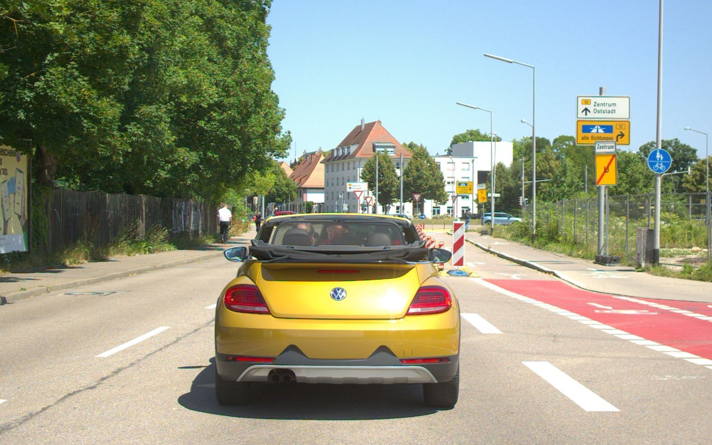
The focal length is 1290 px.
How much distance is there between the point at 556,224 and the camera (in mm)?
61713

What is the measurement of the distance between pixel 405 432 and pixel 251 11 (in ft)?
131

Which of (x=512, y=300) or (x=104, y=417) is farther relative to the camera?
(x=512, y=300)

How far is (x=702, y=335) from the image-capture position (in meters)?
16.5

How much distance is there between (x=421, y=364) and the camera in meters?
8.69

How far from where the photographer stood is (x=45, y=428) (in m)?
9.15

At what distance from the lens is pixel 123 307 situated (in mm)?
20750

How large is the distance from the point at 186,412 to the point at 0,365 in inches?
155

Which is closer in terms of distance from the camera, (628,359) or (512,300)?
(628,359)

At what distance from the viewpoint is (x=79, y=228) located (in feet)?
115

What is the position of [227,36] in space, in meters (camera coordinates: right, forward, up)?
(-4.80, 48.50, 6.93)

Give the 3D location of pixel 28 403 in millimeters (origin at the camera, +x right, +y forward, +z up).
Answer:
(-2591, 10232, -1422)

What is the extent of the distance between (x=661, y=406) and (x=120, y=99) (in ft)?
71.6

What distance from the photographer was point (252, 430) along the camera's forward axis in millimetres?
9012

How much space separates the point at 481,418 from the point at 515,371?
2.84m

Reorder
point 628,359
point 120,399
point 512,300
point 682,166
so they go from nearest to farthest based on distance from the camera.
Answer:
point 120,399, point 628,359, point 512,300, point 682,166

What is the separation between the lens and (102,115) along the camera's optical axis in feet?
89.0

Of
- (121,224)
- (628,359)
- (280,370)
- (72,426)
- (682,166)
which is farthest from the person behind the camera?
(121,224)

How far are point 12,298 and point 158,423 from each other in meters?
12.9

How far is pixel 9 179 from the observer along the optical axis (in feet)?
95.6

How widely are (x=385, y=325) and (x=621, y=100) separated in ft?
102

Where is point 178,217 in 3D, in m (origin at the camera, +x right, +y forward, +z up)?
(-6.82, 49.64, 0.21)

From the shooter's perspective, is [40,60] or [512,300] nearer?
[512,300]
